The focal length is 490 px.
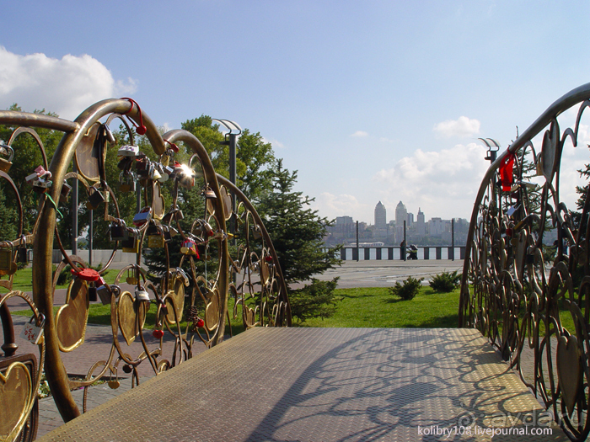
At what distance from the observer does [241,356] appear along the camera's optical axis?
120 inches

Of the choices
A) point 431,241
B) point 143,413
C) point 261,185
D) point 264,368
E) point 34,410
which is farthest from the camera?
point 431,241

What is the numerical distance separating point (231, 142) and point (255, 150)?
2298 cm

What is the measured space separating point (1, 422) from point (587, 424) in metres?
1.81

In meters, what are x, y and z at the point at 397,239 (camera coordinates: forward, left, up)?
(54.81, -11.54, -2.09)

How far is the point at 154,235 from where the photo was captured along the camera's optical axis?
7.79 ft

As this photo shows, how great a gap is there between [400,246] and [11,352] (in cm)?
3216

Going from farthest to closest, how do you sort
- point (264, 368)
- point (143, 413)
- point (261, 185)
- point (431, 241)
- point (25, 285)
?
1. point (431, 241)
2. point (261, 185)
3. point (25, 285)
4. point (264, 368)
5. point (143, 413)

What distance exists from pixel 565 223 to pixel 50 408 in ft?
14.4

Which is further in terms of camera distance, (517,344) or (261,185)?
(261,185)

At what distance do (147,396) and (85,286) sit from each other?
597 millimetres

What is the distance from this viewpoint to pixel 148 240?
7.79 feet

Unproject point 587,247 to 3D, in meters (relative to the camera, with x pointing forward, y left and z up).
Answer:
(1.61, -0.97, -0.09)

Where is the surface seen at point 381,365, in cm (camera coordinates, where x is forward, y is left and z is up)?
(286, -51, -85)

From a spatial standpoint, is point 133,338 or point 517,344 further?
point 517,344

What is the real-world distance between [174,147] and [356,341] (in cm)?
195

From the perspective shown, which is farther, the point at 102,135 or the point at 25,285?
the point at 25,285

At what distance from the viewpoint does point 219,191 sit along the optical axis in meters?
3.53

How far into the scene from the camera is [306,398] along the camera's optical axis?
2.23 m

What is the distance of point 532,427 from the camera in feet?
6.21

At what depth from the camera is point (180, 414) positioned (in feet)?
6.41

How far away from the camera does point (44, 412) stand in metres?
4.21

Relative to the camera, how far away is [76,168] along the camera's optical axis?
1845 mm
